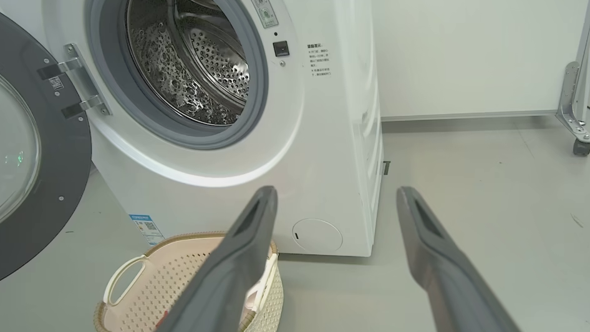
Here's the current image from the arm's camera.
(1) Could you estimate how far the surface at (265, 140) is from the camera? Roughly is fine. Spell it out.
Solution: fifty-nine centimetres
(2) For this image, is the camera closer to the surface at (174, 323) or not, when compared with the surface at (193, 86)?
Solution: yes
(3) Say which is nearer to the lens: the surface at (554, 171) or the surface at (151, 171).
Solution: the surface at (151, 171)
(4) depth from camera for the surface at (76, 316)
Roughly is fine. Spell it out.
Solution: seventy-four centimetres
(5) How far is the surface at (4, 315) from me, looking through this camera? Roughly is fine. Spell it out.
Solution: seventy-eight centimetres
